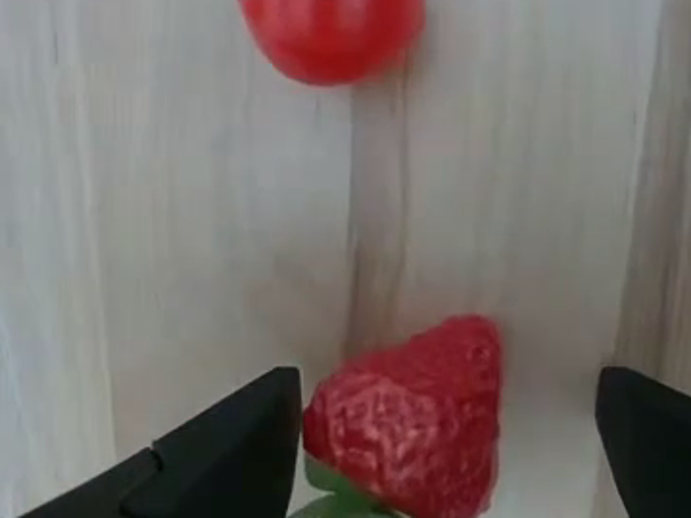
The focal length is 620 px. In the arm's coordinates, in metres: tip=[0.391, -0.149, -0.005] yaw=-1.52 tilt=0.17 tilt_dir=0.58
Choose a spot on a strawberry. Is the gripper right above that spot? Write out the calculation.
Strawberry: pixel (402, 413)
Where the gripper would land: (457, 400)
Error right in the picture ~ -0.007 m
Error up in the picture ~ 0.008 m (as if seen from straight overhead; perspective puts the point's pixel below the landing spot)
Picture right, in the arm's axes = (cos(yaw), sin(yaw)) = (cos(-1.52), sin(-1.52)) = (0.051, -0.999)
Picture up, in the arm's axes = (-sin(yaw), cos(yaw)) = (0.999, 0.051)
Move = error right * picture right + error up * picture up = -0.007 * (0.051, -0.999) + 0.008 * (0.999, 0.051) = (0.008, 0.007) m
Target = tip + move = (0.391, -0.149) + (0.008, 0.007) = (0.399, -0.142) m
Length of the move = sqrt(0.008**2 + 0.007**2) = 0.011 m
Lined up (within 0.02 m)? 0.011 < 0.02, so yes
